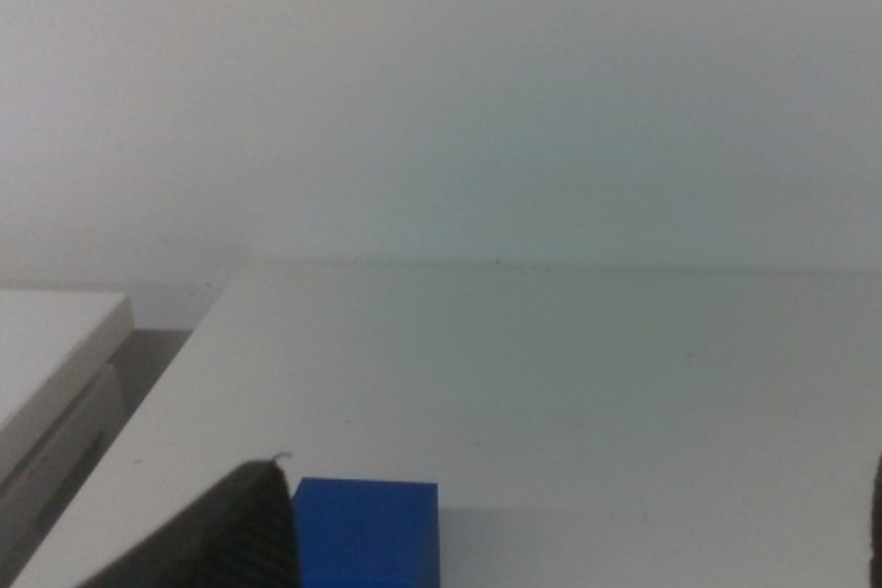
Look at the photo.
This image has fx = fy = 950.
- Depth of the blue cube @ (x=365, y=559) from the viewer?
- Looks like 0.311 meters.
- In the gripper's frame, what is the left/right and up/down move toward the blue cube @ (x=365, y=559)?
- 0.065 meters left and 0.125 meters down.
